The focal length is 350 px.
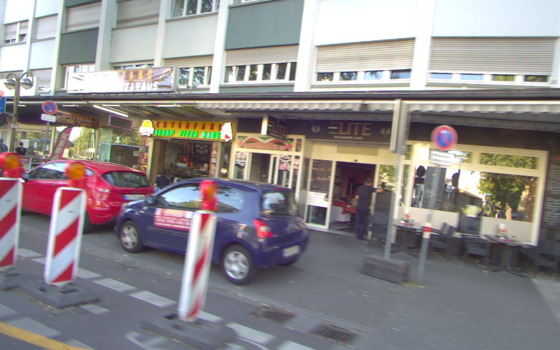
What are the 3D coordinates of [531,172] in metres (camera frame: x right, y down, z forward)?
(6.43, -0.06, 8.45)

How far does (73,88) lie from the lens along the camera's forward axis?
47.5 feet

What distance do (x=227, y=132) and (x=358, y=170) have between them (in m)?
6.77

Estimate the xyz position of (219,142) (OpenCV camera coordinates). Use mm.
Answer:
(-2246, -1156, 13277)

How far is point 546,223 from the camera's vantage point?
8237 mm

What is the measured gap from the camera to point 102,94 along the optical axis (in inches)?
541

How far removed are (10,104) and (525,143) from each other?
20.5m

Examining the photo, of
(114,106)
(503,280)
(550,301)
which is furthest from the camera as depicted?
(114,106)

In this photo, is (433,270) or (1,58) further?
(1,58)

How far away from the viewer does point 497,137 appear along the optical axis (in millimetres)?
8745

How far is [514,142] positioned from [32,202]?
38.1 ft

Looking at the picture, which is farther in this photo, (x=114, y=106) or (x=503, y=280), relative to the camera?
(x=114, y=106)

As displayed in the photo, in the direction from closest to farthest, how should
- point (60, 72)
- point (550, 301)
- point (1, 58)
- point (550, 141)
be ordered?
point (550, 301) < point (550, 141) < point (60, 72) < point (1, 58)

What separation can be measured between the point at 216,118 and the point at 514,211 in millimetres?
10087

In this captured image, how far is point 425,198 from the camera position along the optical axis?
9363mm

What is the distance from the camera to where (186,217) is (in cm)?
558

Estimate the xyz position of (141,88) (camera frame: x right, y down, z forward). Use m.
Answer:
(-4.75, -2.85, 12.40)

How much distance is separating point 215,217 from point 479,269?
708cm

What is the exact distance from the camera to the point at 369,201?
974cm

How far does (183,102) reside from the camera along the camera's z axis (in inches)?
438

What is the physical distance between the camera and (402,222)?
882 cm

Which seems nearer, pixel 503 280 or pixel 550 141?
pixel 503 280

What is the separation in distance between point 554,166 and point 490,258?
2.74m
